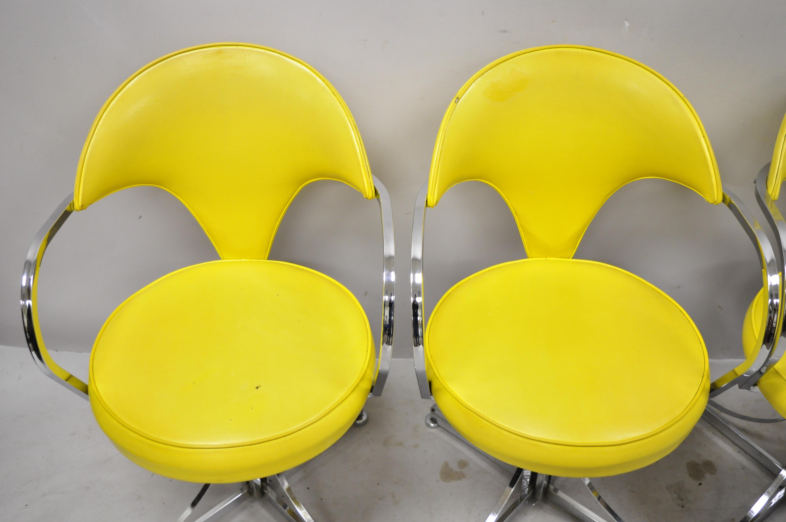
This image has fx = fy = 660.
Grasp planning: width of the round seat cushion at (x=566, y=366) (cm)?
Looks like 44.2 cm.

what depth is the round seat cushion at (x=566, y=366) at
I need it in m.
It's 1.007 m away.

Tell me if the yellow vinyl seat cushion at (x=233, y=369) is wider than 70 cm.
no

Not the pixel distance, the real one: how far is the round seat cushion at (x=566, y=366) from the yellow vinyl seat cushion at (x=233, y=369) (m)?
Roughly 0.509 m in a straight line.

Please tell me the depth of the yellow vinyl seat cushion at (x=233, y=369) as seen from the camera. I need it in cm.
The depth is 100.4 cm.

